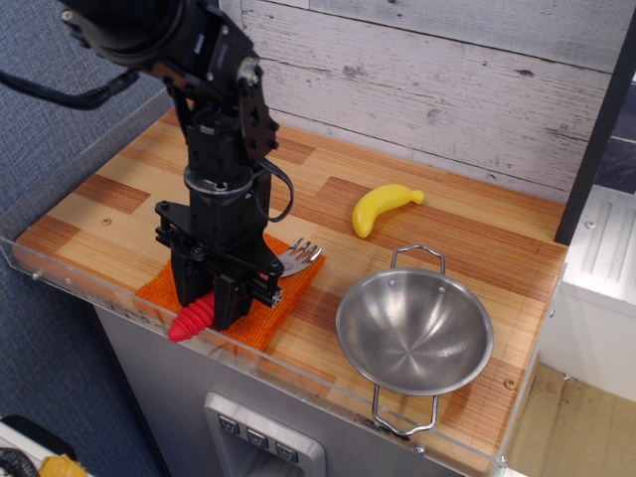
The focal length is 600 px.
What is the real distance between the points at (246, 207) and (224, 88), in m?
0.093
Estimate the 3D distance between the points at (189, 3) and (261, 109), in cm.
10.2
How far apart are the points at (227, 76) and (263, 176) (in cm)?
9.0
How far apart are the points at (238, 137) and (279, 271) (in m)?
0.082
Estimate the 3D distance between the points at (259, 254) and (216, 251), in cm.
2.7
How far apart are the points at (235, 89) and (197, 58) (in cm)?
3.0
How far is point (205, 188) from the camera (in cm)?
33.6
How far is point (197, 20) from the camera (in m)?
0.259
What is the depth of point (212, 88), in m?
0.279
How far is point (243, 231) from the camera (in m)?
0.375
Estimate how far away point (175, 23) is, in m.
0.232
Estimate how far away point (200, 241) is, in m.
0.369
